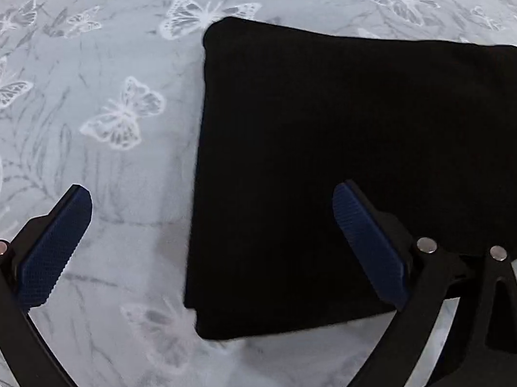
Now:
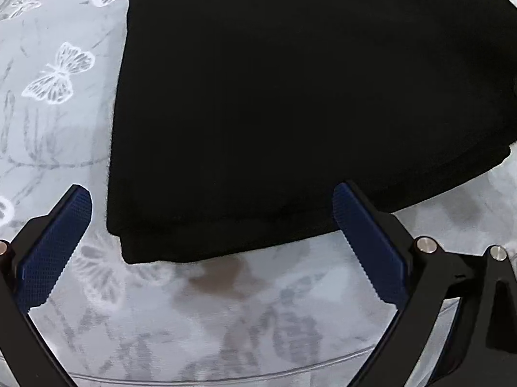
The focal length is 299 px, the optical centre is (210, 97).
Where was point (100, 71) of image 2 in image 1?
[172, 118]
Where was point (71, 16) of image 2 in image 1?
[136, 46]
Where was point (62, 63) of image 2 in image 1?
[127, 101]
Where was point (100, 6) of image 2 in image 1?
[169, 38]
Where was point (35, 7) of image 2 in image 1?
[94, 28]
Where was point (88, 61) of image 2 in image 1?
[158, 104]
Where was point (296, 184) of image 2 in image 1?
hidden
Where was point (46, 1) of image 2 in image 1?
[107, 24]
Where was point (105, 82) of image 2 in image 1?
[178, 132]
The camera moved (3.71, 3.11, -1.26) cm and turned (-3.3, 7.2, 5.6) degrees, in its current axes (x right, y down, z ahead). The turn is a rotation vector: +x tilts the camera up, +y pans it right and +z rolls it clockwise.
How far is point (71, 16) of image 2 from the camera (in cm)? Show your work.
Same point in image 1: (136, 46)
Lens distortion: too large to triangulate
Depth by eye ≈ 31.1 cm
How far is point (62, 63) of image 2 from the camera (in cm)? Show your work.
Same point in image 1: (127, 101)
Lens distortion: too large to triangulate
Depth by eye ≈ 26.3 cm
